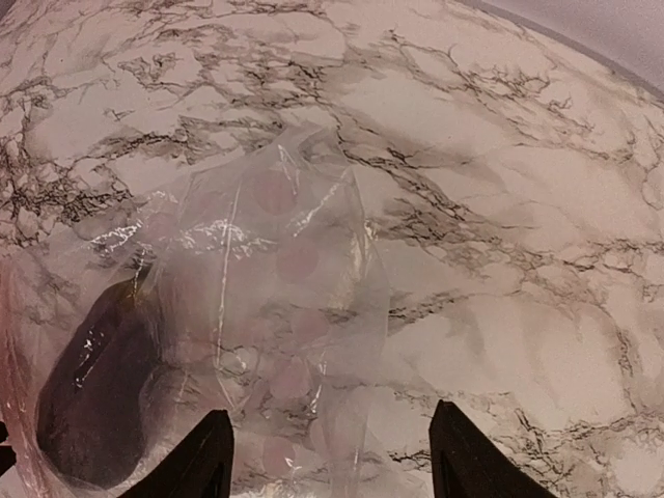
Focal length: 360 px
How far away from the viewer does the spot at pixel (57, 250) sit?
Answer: 237 millimeters
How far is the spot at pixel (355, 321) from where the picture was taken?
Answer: 216 millimeters
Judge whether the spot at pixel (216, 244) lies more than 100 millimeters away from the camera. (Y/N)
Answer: Y
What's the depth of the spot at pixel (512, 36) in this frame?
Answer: 263 millimeters
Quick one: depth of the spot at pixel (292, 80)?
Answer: 257 millimeters
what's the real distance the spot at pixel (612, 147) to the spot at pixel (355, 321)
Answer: 269 millimeters
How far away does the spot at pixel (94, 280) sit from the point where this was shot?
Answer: 230 millimeters
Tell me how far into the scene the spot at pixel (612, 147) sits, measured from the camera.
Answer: 234 millimeters
